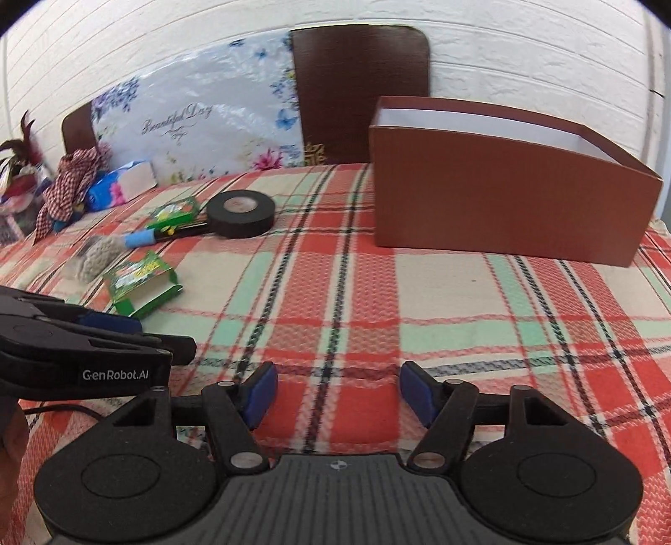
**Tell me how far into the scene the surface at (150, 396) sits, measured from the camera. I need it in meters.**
Approximately 0.076 meters

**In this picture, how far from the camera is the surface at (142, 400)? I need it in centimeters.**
Approximately 7.3 centimeters

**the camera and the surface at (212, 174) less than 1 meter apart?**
Yes

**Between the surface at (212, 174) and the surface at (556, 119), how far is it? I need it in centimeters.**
Approximately 56.3 centimeters

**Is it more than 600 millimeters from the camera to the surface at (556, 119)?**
No

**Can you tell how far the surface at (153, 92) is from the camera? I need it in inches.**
Approximately 16.1 inches

